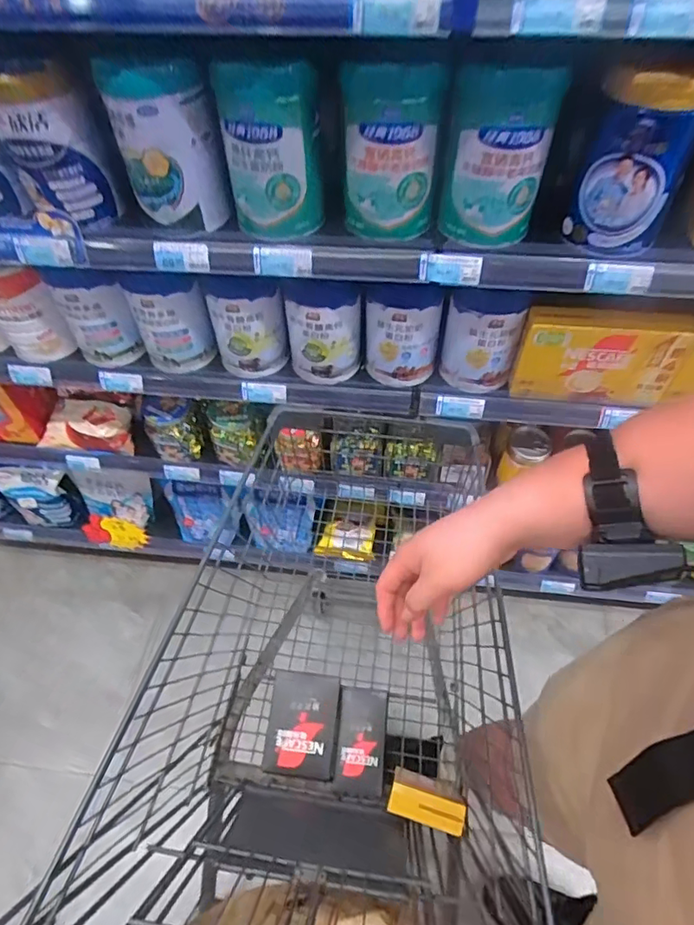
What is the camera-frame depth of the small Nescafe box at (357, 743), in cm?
87.8
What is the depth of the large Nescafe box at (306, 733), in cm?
87.0
